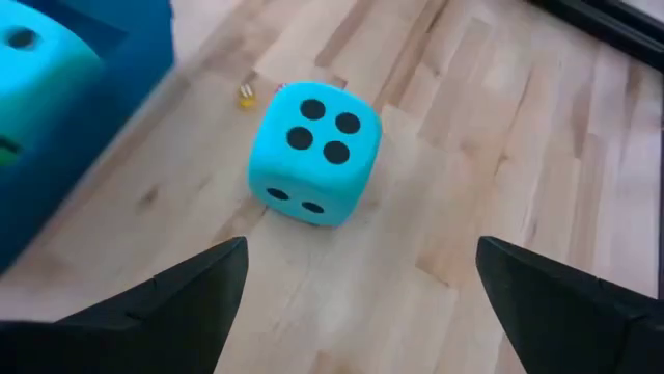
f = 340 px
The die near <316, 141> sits 12.3 centimetres from the gripper's fingertips.
